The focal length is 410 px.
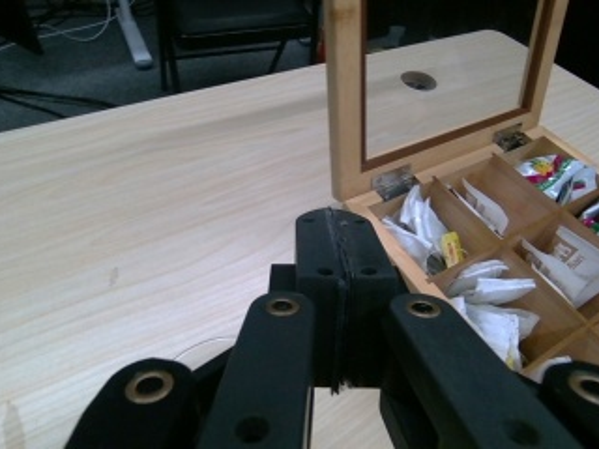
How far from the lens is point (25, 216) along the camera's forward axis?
1.151 ft

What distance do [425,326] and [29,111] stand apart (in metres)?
1.76

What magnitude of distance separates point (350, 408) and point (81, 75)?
1.77 m

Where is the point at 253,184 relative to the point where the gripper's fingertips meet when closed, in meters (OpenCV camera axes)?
(-0.054, -0.047, 0.287)

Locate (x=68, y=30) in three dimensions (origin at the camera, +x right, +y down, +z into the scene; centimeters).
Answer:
(-105.7, -88.6, 183.4)

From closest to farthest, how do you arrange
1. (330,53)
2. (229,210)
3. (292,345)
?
1. (292,345)
2. (330,53)
3. (229,210)

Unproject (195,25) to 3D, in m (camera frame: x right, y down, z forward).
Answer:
(-0.279, -0.534, 1.081)

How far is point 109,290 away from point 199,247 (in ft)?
0.25

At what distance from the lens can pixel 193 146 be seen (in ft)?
1.40

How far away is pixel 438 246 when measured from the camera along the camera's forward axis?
0.28m

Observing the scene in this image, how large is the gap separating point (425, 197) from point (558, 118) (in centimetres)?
33.7

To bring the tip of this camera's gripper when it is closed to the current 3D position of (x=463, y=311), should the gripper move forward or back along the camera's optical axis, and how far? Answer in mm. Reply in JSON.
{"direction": "forward", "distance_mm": 136}

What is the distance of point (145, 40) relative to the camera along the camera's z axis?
180.2 cm

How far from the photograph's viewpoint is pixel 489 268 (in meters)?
0.28

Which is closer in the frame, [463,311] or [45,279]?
[463,311]

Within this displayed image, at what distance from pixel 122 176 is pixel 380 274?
1.197ft

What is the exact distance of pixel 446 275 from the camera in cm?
26.4

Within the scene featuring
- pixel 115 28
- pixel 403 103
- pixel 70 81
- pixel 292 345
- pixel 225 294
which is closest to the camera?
pixel 292 345

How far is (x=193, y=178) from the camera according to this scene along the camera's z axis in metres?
0.40

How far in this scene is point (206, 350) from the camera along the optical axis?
289mm

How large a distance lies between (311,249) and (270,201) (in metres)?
0.30

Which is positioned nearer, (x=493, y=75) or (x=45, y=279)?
(x=45, y=279)

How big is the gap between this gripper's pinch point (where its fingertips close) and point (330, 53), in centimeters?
17.5

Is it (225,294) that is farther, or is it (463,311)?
(225,294)

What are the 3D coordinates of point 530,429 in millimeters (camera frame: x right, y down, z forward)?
(28, 24, 48)

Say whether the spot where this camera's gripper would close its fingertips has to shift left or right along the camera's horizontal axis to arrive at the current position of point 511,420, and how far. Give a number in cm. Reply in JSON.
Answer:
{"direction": "right", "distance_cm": 1.7}

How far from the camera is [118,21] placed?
75.68 inches
